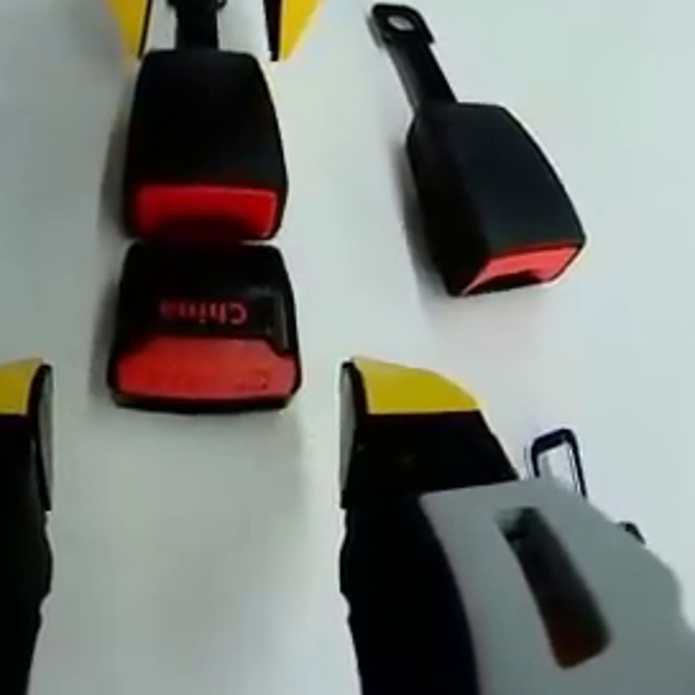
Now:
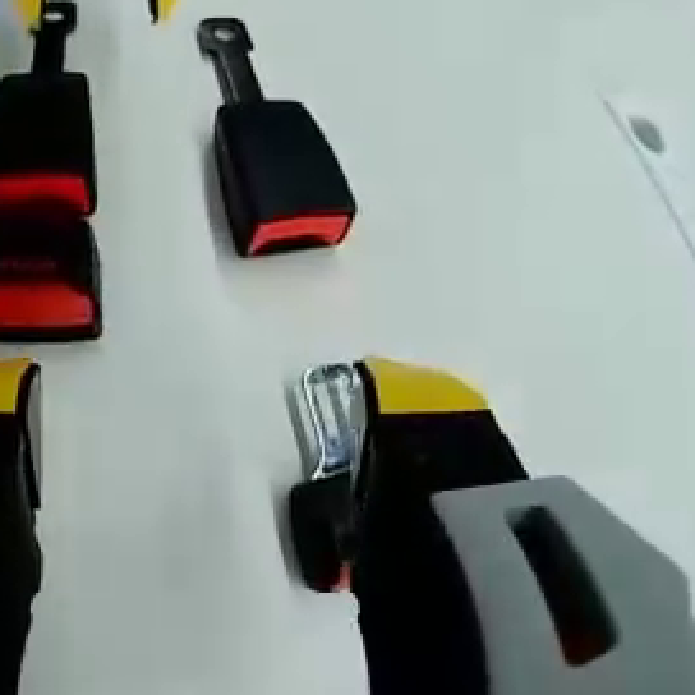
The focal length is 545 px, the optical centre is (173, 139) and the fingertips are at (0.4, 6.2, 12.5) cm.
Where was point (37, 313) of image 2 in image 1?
[218, 377]
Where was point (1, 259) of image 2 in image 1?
[163, 301]
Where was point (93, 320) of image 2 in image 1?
[293, 388]
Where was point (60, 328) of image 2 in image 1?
[250, 398]
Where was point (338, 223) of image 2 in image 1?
[562, 257]
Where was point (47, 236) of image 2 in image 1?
[227, 271]
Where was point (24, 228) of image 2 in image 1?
[191, 257]
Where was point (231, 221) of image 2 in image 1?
[436, 250]
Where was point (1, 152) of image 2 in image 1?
[152, 153]
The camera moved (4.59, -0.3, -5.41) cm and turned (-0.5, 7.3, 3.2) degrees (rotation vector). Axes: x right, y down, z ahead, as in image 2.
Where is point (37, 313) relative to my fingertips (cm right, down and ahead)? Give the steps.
Match in image 1: (218, 377)
Lens distortion: too large to triangulate
Depth ≈ 18.3 cm
Right of the camera ≈ -4.9 cm
Down from the camera ≈ 6.2 cm
From the fingertips = (right, down, depth) - fingertips = (-4.9, 6.2, 18.3) - (0.4, 6.2, 12.5) = (-5.3, 0.0, 5.8) cm
Would closing now pinch that exact spot? no
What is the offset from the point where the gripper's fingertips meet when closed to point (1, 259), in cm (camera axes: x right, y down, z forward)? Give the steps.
Match in image 1: (163, 301)
Lens distortion: too large to triangulate
Depth ≈ 18.7 cm
Right of the camera ≈ -6.2 cm
Down from the camera ≈ 4.4 cm
From the fingertips = (right, down, depth) - fingertips = (-6.2, 4.4, 18.7) - (0.4, 6.2, 12.5) = (-6.6, -1.8, 6.2) cm
Would closing now pinch that exact spot? no
